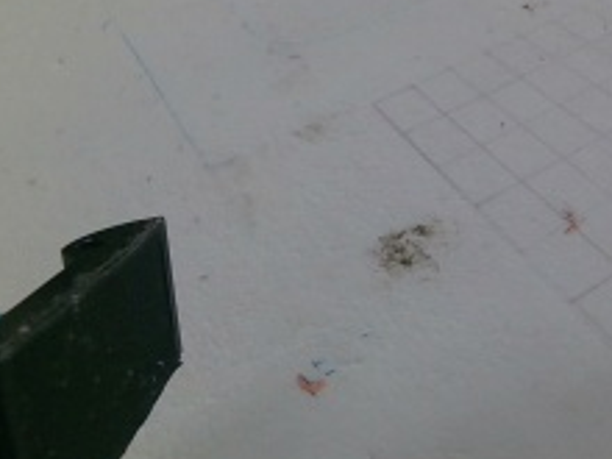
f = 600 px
Q1. quick q: pixel (248, 251) farther from cam than pixel (43, 137)?
A1. no

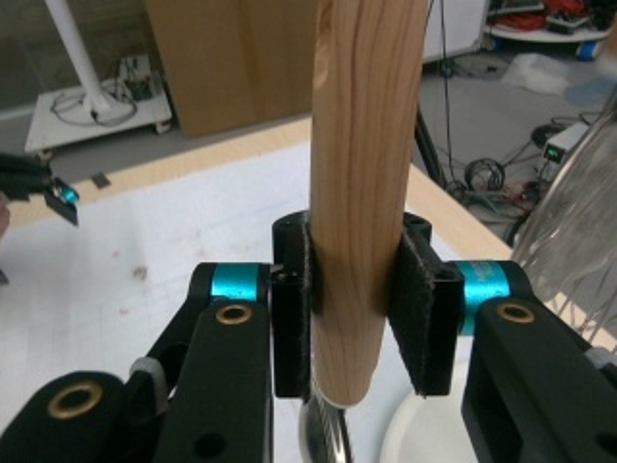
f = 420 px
Q2. quick q: pixel (475, 242) farther from cam than pixel (321, 328)?
A2. yes

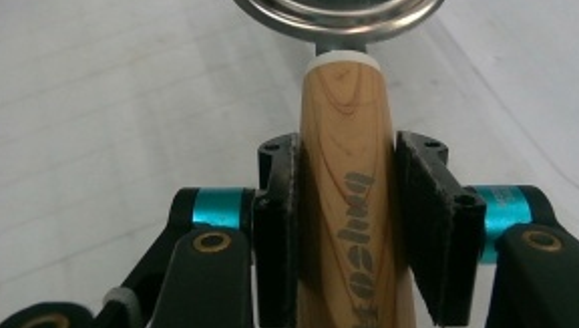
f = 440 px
Q3. quick q: pixel (264, 87) farther from cam than pixel (380, 200)?
A3. yes

